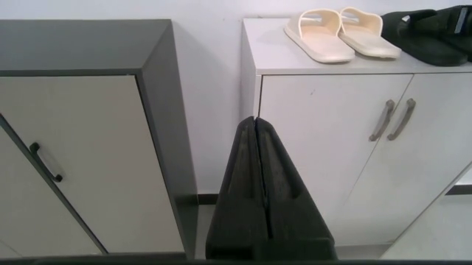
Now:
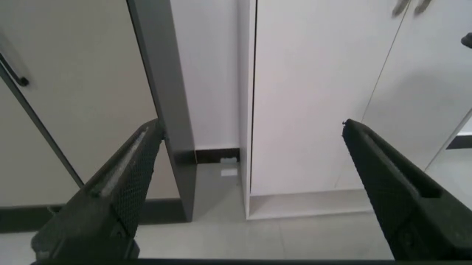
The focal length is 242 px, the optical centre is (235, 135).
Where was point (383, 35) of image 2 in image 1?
[361, 152]
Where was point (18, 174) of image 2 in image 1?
[48, 233]
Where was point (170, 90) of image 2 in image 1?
[179, 167]
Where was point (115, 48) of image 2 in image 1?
[135, 159]
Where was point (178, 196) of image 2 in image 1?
[183, 247]
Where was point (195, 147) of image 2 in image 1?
[198, 191]
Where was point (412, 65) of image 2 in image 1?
[386, 169]
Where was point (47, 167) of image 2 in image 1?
[73, 229]
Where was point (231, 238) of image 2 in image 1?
out of view
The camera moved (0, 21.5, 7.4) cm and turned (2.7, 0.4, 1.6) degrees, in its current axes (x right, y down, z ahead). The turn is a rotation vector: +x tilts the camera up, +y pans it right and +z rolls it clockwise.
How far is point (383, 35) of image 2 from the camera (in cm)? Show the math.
In image 1: (361, 152)
Lens distortion: small
With the camera's turn undone = (361, 152) rotated by (-2.7, -0.4, -1.6) degrees = (360, 160)
Shift in y = 160 - 35 = 125 px
Pixels from centre = 160 - 135 = 25 px
Depth = (focal length * move down - pixels from centre * move ahead) / shift = (242 * 21.5 - 25 * 7.4) / 125 = (5203 - 185) / 125 = 5018 / 125 = 40.1 cm
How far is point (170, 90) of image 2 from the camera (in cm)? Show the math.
In image 1: (179, 167)
Lens distortion: small
With the camera's turn undone = (179, 167) rotated by (-2.7, -0.4, -1.6) degrees = (178, 180)
Shift in y = 180 - 90 = 90 px
Pixels from centre = 180 - 135 = 45 px
Depth = (focal length * move down - pixels from centre * move ahead) / shift = (242 * 21.5 - 45 * 7.4) / 90 = (5203 - 333) / 90 = 4870 / 90 = 54.1 cm
